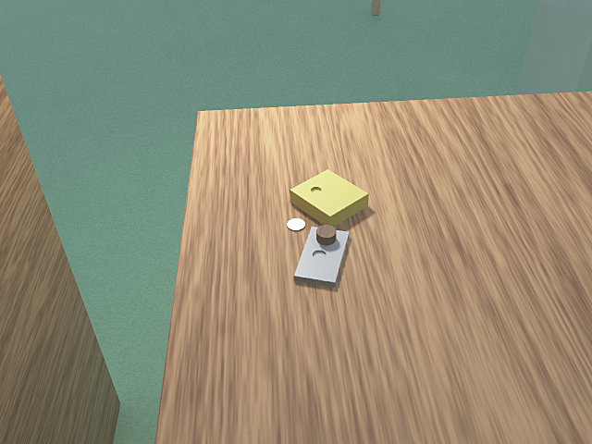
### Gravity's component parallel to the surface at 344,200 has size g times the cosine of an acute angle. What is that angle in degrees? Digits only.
90

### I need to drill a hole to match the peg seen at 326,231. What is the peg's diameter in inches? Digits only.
1.0

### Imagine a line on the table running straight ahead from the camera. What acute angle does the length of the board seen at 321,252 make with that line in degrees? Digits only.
15

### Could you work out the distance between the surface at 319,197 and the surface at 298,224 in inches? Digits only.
1.9

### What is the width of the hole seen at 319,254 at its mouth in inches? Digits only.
0.7

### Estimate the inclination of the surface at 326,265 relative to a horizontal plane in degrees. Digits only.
0

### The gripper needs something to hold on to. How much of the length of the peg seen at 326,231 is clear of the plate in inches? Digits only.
0.5

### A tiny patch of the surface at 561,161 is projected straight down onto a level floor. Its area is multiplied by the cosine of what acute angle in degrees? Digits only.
0

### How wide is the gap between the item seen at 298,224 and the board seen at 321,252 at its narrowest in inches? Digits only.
0.4

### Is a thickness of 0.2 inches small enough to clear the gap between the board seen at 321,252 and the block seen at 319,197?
Yes.

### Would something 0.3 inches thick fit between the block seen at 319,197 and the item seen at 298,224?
Yes.

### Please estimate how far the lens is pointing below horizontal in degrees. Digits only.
40

